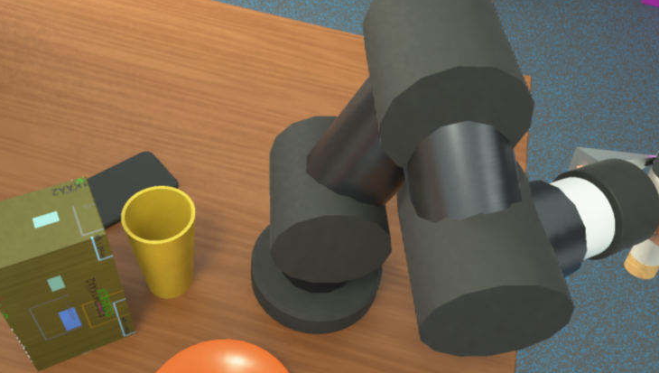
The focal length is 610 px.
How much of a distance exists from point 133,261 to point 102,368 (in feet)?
0.392

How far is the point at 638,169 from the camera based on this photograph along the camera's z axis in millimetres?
499

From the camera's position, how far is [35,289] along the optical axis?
18.76 inches

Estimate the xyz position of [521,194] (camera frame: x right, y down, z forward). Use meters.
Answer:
(0.136, 0.006, 0.435)

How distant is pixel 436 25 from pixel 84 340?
0.420 m

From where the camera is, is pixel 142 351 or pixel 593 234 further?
pixel 142 351

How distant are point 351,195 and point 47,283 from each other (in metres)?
0.250

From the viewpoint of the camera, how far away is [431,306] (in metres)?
0.400

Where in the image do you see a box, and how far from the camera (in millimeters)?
[51,271], 470 millimeters

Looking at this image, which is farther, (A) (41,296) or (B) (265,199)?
(B) (265,199)

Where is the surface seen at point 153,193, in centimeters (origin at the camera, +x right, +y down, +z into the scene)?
(-16.7, 0.7, 57.4)

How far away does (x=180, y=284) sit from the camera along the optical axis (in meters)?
0.612

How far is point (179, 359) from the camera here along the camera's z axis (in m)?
0.569

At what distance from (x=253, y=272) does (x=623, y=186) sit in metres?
0.348

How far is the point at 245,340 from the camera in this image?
0.606 m

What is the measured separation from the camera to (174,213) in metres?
0.595

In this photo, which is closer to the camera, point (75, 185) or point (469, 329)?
point (469, 329)

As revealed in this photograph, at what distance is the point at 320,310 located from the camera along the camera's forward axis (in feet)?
1.957

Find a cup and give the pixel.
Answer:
(162, 223)
